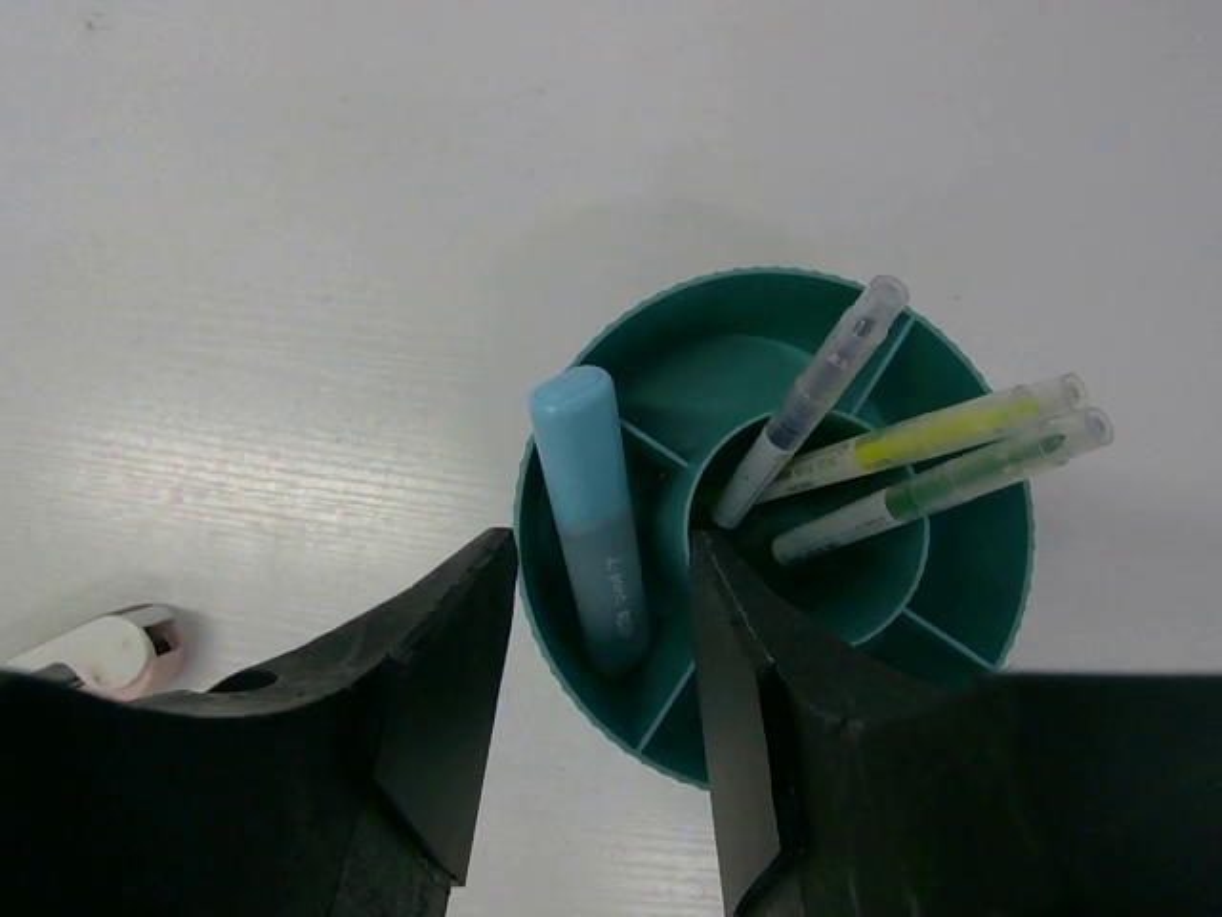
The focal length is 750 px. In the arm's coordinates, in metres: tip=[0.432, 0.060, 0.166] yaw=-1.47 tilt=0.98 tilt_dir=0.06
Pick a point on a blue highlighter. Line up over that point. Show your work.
Blue highlighter: at (575, 415)
Going straight down, the gripper lands at: (596, 546)
Offset right in the picture ≈ -0.005 m
Offset up in the picture ≈ 0.031 m
Picture right, in the arm's axes = (cos(yaw), sin(yaw)) = (cos(-1.47), sin(-1.47)) = (0.101, -0.995)
Picture up, in the arm's axes = (-sin(yaw), cos(yaw)) = (0.995, 0.101)
Move = offset right * picture right + offset up * picture up = -0.005 * (0.101, -0.995) + 0.031 * (0.995, 0.101) = (0.030, 0.008) m
Goal = tip + move = (0.432, 0.060) + (0.030, 0.008) = (0.462, 0.068) m
Distance to move = sqrt(0.030^2 + 0.008^2) = 0.031 m
Lined up already (within 0.02 m)? 0.031 >= 0.02, so no
